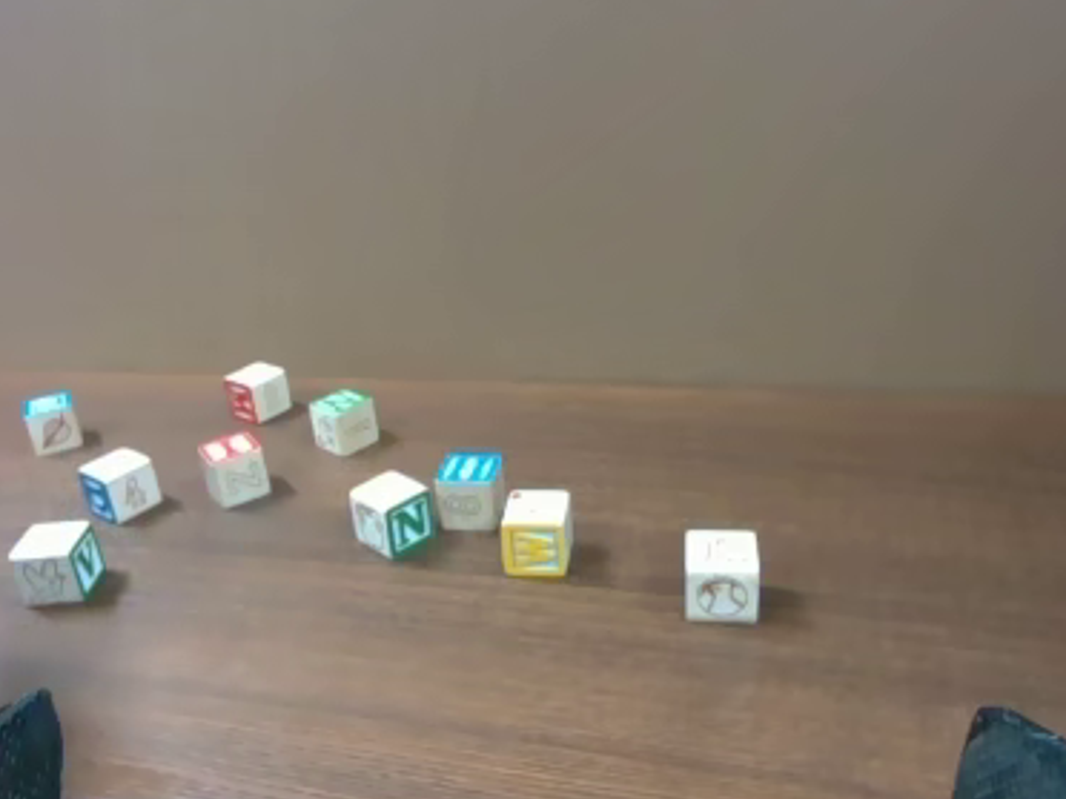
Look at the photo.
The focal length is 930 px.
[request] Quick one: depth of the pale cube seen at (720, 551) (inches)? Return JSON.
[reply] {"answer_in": 15.7}
